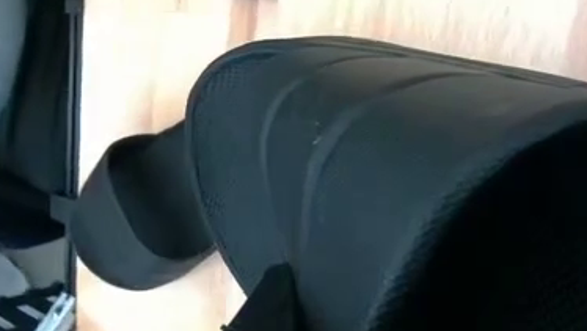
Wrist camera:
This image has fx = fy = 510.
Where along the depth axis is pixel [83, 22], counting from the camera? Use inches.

I'd say 17.2 in.

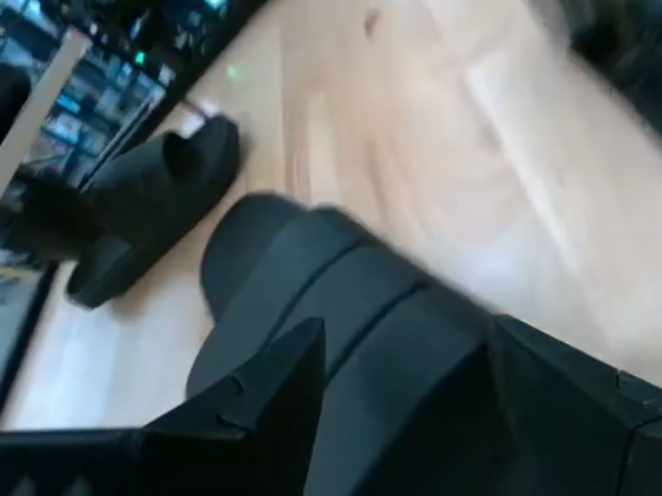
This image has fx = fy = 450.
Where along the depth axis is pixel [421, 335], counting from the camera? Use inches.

I'd say 4.5 in.

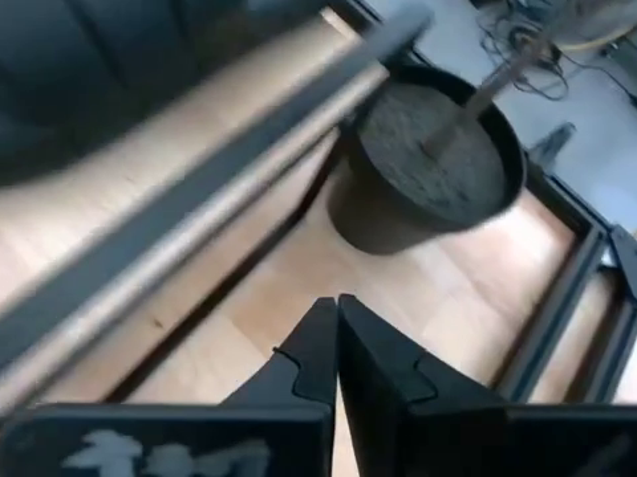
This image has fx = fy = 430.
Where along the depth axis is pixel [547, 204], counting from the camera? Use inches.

I'd say 17.0 in.

